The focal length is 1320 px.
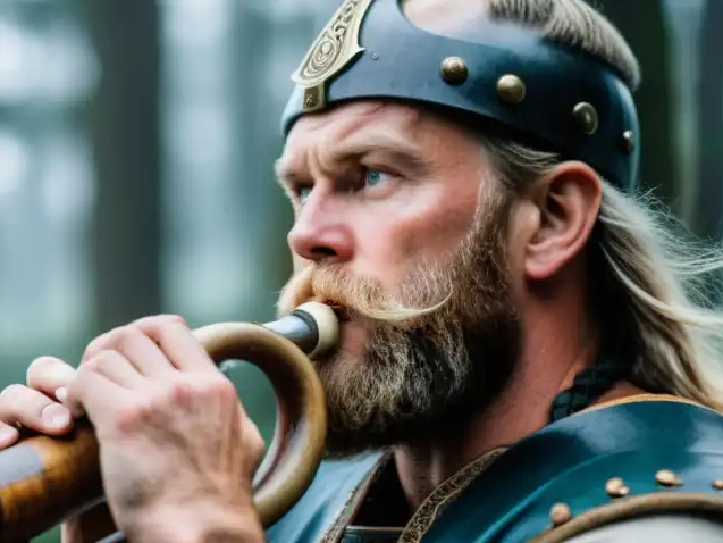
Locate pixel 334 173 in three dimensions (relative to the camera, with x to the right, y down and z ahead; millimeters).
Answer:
(-56, -200, 2686)

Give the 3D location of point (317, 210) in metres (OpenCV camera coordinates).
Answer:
(-0.09, -0.12, 2.68)

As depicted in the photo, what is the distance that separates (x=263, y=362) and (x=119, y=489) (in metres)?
0.44

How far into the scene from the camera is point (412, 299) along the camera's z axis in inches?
103

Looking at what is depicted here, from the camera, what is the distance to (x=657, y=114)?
207 inches

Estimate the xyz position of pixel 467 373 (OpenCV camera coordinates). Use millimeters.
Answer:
(210, 203, 2649)

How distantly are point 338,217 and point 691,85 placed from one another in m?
7.75

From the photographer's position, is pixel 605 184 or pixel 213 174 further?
pixel 213 174

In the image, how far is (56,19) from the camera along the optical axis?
20.6 meters

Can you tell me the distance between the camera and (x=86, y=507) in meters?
2.17

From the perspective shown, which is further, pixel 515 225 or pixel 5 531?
pixel 515 225

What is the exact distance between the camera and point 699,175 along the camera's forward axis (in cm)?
741

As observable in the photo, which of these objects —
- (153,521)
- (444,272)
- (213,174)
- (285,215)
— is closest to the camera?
(153,521)

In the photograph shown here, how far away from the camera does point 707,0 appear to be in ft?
28.2

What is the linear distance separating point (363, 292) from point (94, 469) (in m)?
0.70

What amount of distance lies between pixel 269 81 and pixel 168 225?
59.7ft

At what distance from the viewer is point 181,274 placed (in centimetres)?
2834

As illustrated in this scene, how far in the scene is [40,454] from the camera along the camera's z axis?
2.11m

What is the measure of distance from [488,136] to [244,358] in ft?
2.35

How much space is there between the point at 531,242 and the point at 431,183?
0.86 feet

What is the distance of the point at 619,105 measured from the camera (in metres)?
2.85

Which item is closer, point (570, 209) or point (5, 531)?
point (5, 531)

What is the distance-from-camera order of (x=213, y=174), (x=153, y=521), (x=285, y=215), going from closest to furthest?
(x=153, y=521), (x=285, y=215), (x=213, y=174)
